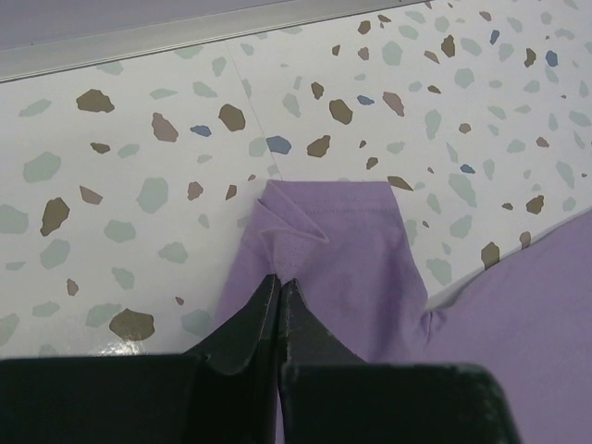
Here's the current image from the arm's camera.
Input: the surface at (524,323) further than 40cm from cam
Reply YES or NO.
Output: NO
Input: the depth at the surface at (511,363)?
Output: That's 21.9cm.
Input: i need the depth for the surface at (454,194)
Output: About 24.0cm.
